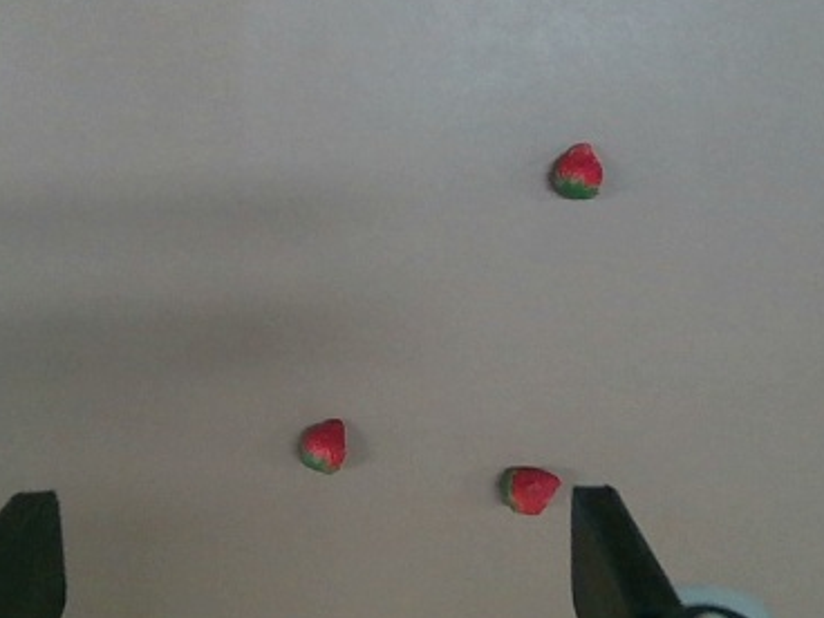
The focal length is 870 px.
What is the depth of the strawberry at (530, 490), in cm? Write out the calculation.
Physical size ≈ 4.1 cm
Opposite edges: (500, 490), (556, 490)
Size in the image = 556 - 500 = 56 px
Depth = focal length · physical size / size in the image = 870 · 4.1 / 56 = 63.7 cm
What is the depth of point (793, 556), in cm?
62.6
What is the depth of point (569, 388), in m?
0.613
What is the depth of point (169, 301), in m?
0.610
